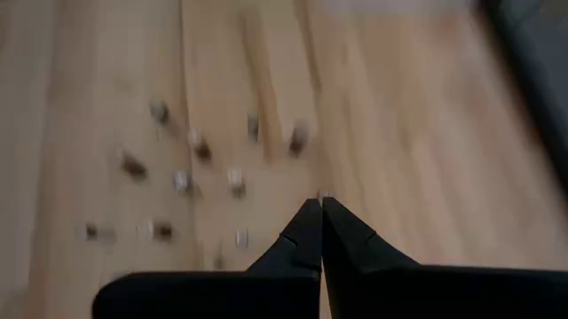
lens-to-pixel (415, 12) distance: 36.8 cm
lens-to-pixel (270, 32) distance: 33.7 cm
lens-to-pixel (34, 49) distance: 30.2 cm
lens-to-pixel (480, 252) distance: 28.2 cm
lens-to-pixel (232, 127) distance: 29.7 cm
